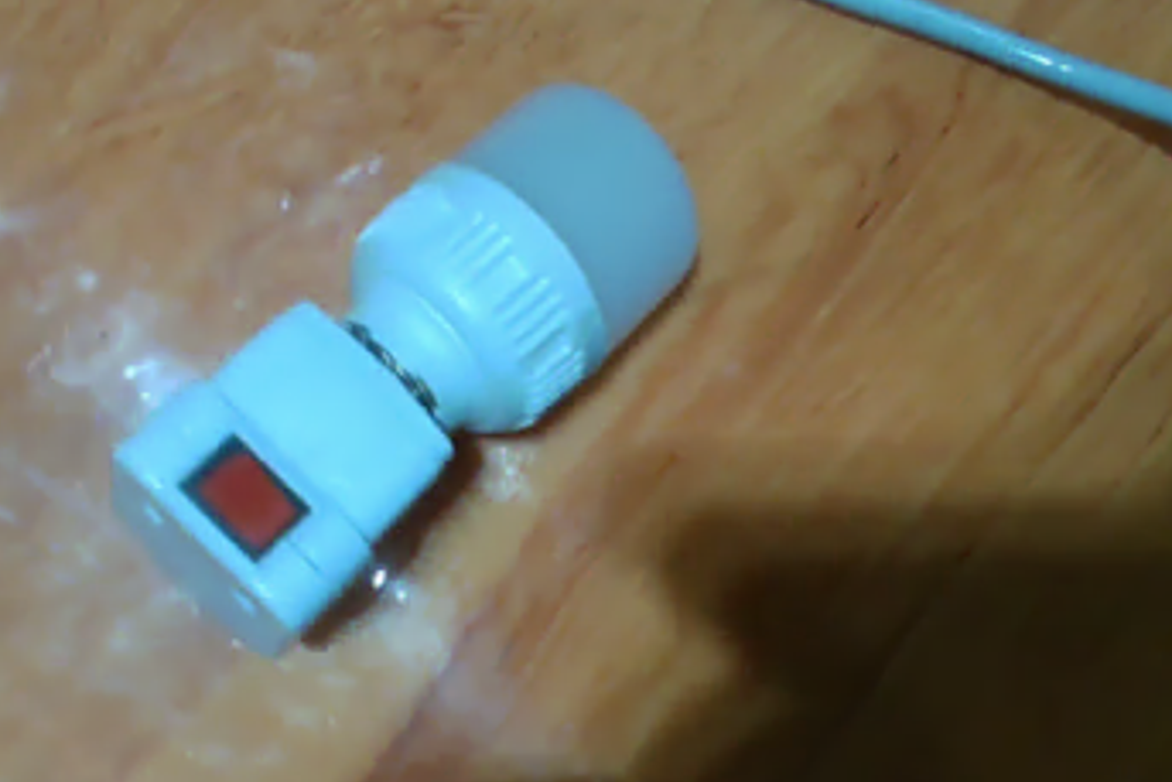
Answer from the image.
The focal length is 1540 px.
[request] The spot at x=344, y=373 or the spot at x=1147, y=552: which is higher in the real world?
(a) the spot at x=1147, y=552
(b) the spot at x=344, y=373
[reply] b
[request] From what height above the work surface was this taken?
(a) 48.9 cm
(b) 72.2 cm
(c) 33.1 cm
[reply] c
